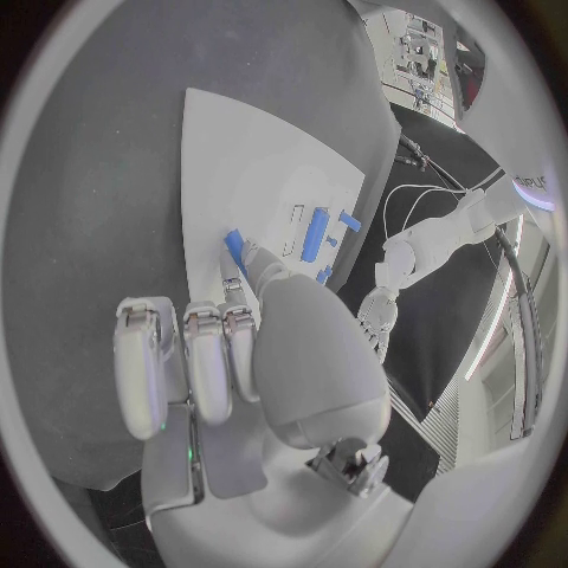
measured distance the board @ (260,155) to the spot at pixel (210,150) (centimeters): 4.7
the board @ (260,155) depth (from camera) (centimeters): 12.1
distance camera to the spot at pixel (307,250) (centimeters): 21.7
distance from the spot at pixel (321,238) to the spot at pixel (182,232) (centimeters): 17.1
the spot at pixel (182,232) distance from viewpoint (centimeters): 10.5
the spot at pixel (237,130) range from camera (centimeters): 9.6
